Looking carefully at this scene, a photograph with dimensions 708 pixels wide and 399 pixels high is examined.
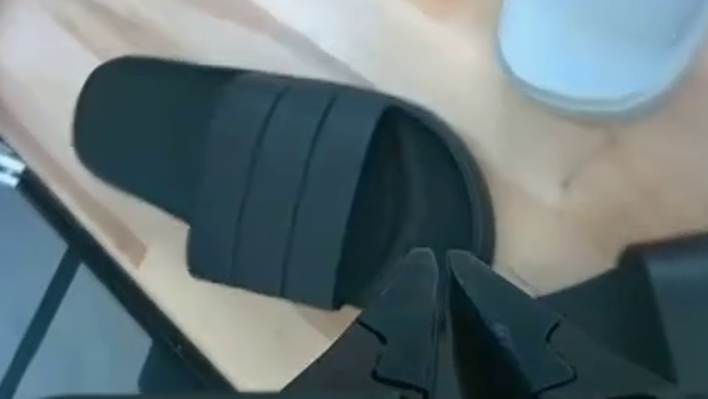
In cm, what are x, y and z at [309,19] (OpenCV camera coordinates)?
(-2.4, -9.8, 30.2)

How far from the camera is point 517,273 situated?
252 millimetres

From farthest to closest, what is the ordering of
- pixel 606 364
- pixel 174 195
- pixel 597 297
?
pixel 174 195, pixel 597 297, pixel 606 364

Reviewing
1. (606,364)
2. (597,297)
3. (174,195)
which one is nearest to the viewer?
(606,364)

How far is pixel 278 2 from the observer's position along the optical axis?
31.1cm

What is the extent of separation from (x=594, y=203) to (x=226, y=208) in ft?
0.533

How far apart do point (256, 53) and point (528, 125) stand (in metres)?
0.160

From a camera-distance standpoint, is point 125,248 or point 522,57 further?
point 125,248

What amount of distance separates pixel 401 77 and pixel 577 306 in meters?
0.137

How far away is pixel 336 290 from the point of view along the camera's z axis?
0.806 ft

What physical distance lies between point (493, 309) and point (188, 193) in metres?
0.249

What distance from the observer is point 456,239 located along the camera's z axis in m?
0.246

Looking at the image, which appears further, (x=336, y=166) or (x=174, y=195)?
(x=174, y=195)

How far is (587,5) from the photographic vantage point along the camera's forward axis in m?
0.225

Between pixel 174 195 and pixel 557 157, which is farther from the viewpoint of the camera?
pixel 174 195

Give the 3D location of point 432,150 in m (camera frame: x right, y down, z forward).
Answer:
(0.036, -0.022, 0.249)

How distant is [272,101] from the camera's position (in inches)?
9.87

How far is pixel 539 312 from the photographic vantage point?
0.247 feet

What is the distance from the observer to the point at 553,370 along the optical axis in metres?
0.061

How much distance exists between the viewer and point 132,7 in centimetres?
36.4

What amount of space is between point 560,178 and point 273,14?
181 millimetres

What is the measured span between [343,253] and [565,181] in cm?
10.3

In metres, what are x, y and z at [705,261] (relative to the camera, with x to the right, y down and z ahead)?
(0.112, 0.020, 0.168)
